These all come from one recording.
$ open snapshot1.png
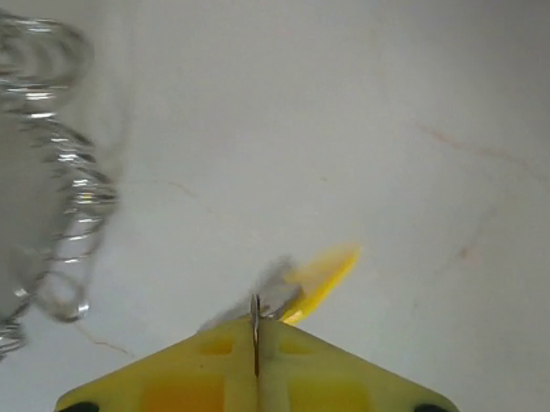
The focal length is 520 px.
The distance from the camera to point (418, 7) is 7.1 inches.
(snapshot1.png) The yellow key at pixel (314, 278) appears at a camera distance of 7.2 inches.
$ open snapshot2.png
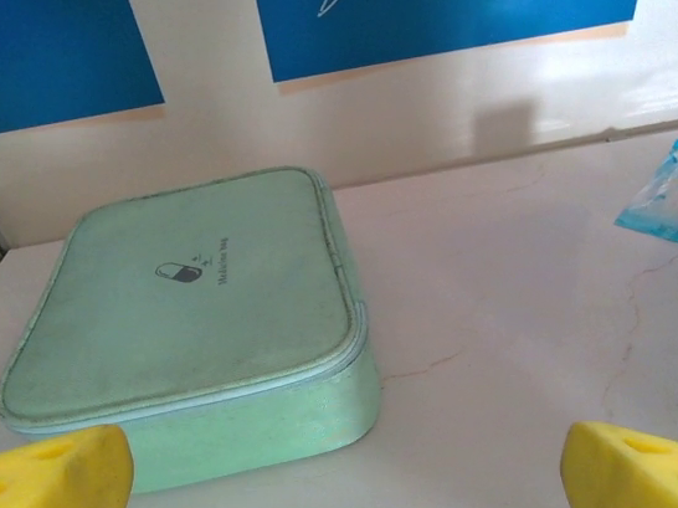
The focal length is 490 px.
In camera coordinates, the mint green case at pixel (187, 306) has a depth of 12.9 inches.
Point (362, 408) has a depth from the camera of 12.3 inches.
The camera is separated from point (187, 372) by 10.9 inches.
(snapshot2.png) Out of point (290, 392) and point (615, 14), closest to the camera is point (290, 392).
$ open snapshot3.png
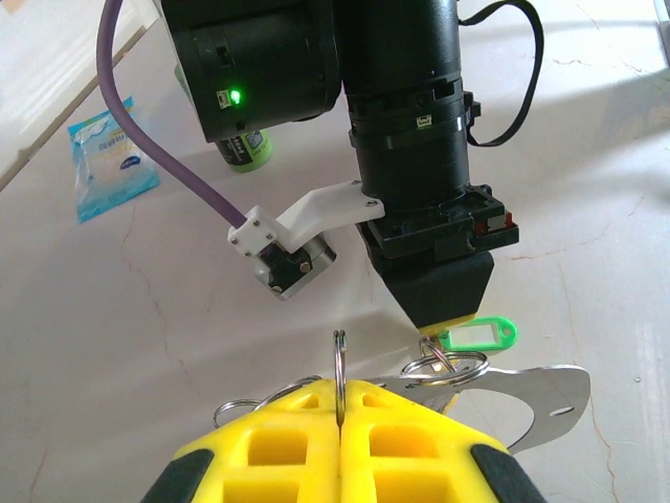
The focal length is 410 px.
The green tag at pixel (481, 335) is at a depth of 10.5 inches.
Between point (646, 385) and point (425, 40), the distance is 8.8 inches.
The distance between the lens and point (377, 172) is 7.7 inches.
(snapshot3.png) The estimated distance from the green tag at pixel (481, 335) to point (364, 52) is 7.4 inches.
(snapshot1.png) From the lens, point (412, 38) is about 7.1 inches away.
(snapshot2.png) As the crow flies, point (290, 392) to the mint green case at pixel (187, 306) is 4.0 inches.
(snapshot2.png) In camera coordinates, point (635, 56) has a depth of 23.1 inches.
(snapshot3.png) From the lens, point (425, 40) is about 6.5 inches away.
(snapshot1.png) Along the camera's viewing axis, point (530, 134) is 6.8 inches out.
